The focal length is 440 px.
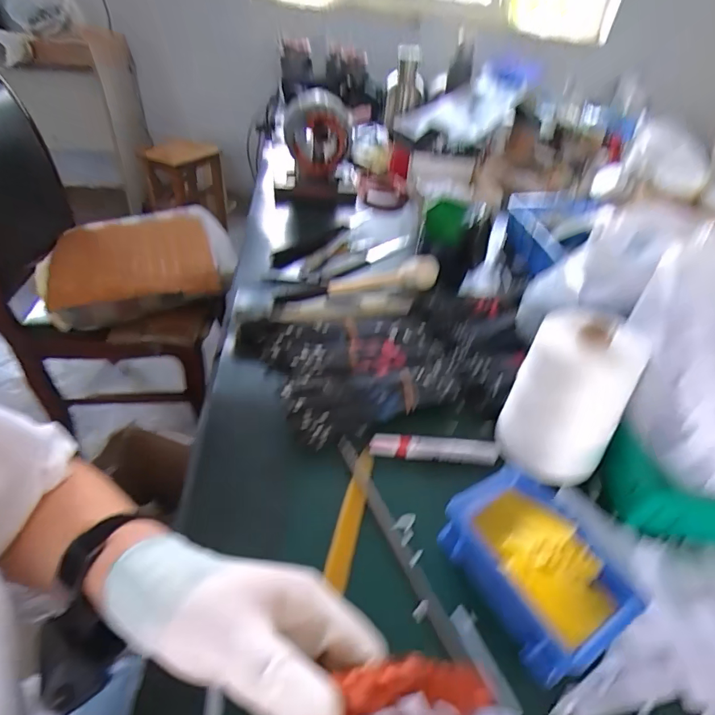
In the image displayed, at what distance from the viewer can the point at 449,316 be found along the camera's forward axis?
2.158 feet

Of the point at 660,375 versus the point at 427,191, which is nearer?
the point at 660,375

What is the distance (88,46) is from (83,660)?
2.832 m

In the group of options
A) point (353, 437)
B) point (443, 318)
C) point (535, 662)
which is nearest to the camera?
point (535, 662)

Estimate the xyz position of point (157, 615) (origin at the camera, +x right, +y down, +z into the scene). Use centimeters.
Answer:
(-9.8, 12.6, 21.5)

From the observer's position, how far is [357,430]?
20.53 inches

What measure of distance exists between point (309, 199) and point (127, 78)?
1978mm

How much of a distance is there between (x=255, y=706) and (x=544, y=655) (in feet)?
0.872

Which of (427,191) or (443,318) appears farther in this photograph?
(427,191)

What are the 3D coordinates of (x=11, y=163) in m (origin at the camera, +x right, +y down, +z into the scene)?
(-1.061, -0.593, 1.350)

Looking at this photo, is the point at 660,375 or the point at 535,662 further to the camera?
the point at 660,375

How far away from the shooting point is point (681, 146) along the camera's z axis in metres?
1.238

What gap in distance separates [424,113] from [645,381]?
1159 mm

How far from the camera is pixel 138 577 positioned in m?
0.238

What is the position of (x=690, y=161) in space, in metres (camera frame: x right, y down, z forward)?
(0.929, -0.548, 1.229)

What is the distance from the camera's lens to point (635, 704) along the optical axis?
34.5 cm

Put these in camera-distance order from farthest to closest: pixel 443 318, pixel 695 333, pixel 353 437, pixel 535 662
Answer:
pixel 443 318, pixel 353 437, pixel 695 333, pixel 535 662

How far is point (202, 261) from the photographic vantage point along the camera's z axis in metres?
1.140

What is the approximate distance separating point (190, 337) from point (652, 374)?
98.4 cm

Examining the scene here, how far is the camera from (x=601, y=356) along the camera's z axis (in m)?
0.419

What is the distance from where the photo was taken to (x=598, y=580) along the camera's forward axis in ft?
1.224

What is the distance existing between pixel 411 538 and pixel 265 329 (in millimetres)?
337

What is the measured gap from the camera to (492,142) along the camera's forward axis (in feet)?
4.144
